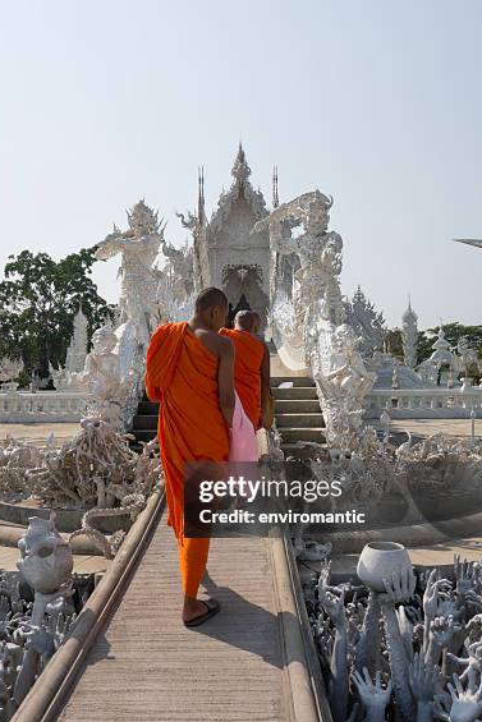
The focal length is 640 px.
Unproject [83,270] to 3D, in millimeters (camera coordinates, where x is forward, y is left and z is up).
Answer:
(31616, 7748, 4473)

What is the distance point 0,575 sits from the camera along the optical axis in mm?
4041

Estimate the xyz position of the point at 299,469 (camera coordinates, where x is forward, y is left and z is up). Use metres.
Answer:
(6.14, -0.57, -1.05)

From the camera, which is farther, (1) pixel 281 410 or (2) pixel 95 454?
(1) pixel 281 410

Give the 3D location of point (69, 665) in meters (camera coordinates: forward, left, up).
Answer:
(2.49, 0.67, -1.19)

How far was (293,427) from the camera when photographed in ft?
25.4

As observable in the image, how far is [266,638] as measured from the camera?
9.05ft

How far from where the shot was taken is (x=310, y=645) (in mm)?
2677

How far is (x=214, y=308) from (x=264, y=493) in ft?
6.61

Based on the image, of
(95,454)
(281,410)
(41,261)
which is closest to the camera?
(95,454)

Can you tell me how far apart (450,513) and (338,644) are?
2862 millimetres

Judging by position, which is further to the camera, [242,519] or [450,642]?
[242,519]

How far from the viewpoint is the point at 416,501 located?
5256mm

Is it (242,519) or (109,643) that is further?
(242,519)

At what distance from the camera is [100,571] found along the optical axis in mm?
4112

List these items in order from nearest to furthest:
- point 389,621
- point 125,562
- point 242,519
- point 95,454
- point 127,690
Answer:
point 127,690
point 389,621
point 125,562
point 242,519
point 95,454

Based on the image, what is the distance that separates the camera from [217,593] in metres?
3.20

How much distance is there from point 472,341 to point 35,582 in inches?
1534

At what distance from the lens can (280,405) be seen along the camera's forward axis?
8.11 m

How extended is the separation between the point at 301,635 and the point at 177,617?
1.99 feet

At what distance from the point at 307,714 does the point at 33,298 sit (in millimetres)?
30265

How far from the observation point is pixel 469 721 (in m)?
2.41

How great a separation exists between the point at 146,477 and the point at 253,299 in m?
18.5
